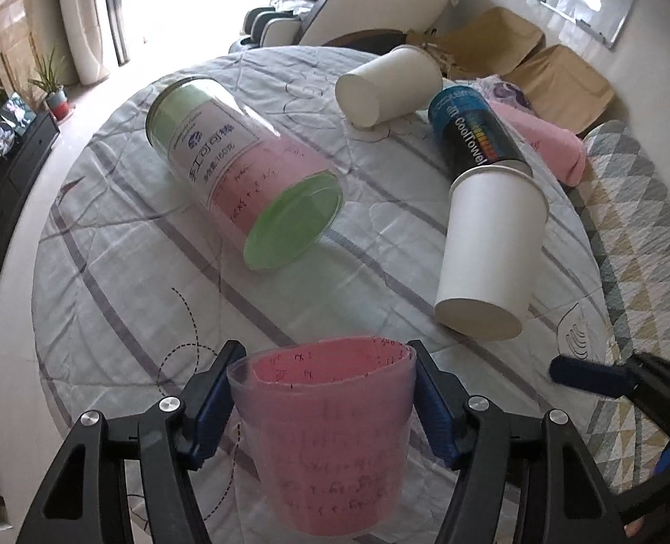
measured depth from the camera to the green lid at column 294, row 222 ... 14.0 cm
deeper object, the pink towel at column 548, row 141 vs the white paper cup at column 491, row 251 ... the pink towel
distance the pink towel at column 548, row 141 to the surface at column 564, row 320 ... 87.9 cm
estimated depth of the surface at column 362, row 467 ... 7.7 cm
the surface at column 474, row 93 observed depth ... 21.8 cm
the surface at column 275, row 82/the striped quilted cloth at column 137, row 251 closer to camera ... the striped quilted cloth at column 137, row 251
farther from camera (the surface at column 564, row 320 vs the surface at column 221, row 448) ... the surface at column 564, row 320
